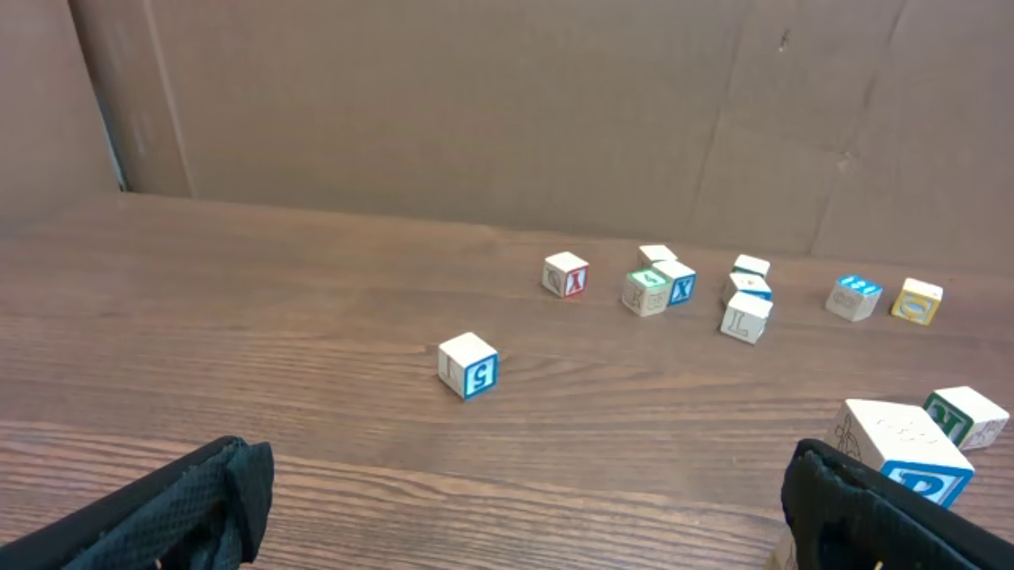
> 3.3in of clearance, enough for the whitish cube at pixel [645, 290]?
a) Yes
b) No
a
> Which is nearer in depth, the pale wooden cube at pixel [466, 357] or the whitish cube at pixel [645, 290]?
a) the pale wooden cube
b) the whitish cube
a
